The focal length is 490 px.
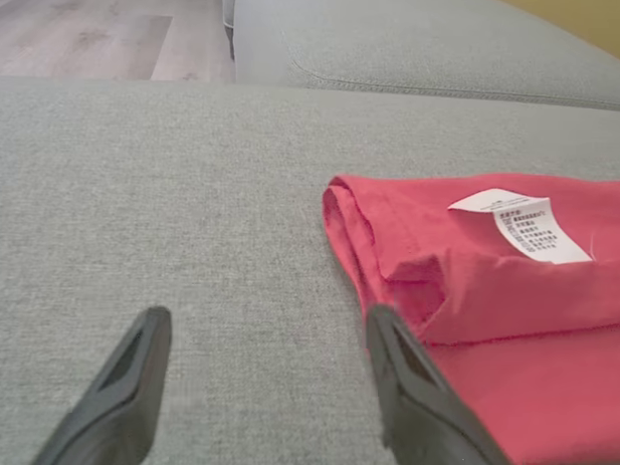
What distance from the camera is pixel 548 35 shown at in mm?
787

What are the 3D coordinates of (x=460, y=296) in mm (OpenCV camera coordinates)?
(47, 21, 159)

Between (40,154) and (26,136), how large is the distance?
0.028 m

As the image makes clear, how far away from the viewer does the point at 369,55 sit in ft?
2.046

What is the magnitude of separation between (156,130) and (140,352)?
0.746 feet

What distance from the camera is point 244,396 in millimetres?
148

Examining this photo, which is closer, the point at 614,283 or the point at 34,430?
the point at 34,430

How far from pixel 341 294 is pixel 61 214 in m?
0.125

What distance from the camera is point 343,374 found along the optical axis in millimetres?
160

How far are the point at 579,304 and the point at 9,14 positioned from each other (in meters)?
2.357

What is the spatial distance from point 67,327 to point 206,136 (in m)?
0.157

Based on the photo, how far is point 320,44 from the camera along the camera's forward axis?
65.5 cm

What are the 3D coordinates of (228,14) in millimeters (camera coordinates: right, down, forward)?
(-276, -729, 1706)

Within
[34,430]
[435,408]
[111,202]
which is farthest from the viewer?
[111,202]

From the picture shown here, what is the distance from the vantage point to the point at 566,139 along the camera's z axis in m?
0.351

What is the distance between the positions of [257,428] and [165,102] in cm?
25.2

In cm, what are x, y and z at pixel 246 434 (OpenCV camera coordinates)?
(-1.8, 5.9, 13.9)

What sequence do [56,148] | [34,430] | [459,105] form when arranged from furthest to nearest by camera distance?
[459,105], [56,148], [34,430]

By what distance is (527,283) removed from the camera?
170 mm

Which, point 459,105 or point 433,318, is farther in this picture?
point 459,105

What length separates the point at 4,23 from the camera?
180.9cm

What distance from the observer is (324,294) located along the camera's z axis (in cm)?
18.8
